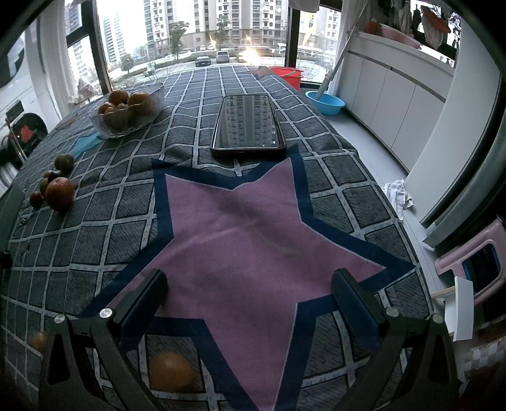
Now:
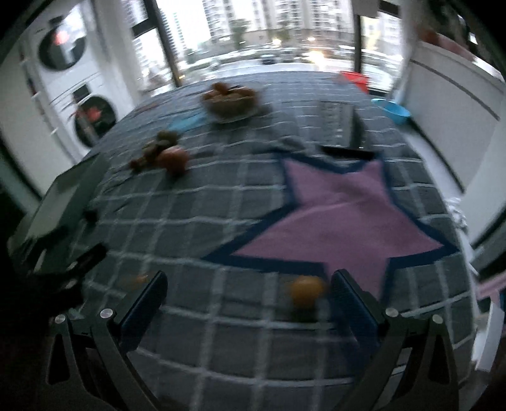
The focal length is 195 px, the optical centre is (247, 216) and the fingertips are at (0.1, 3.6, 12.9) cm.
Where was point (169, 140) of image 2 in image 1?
[62, 166]
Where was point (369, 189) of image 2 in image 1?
[272, 203]
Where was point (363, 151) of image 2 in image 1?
[270, 150]
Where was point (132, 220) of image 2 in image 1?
[31, 267]
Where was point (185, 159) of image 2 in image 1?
[70, 189]
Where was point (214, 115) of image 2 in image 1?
[106, 130]
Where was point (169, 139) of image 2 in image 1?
[62, 166]
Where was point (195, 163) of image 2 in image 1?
[82, 193]
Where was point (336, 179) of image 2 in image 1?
[224, 195]
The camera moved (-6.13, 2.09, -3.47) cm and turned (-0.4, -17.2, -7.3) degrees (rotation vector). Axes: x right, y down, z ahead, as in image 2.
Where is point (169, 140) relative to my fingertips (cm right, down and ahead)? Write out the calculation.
Same point in image 1: (62, 166)
Lens distortion: too large to triangulate
Estimated depth: about 28.1 cm
Right of the camera: about -12.7 cm
Down from the camera: about -12.3 cm
Offset = (right, down, depth) - fingertips = (-12.7, -12.3, 28.1) - (0.1, 3.6, 12.9) = (-12.8, -15.9, 15.2) cm
Is that point where the fingertips would close? no
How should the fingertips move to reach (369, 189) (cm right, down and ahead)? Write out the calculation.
Same point in image 1: (272, 203)
Lens distortion: too large to triangulate
Estimated depth: about 16.8 cm
Right of the camera: about 12.3 cm
Down from the camera: about -2.7 cm
Offset = (right, down, depth) - fingertips = (12.3, -2.7, 16.8) - (0.1, 3.6, 12.9) = (12.2, -6.3, 3.9) cm
Is that point where the fingertips would close? no
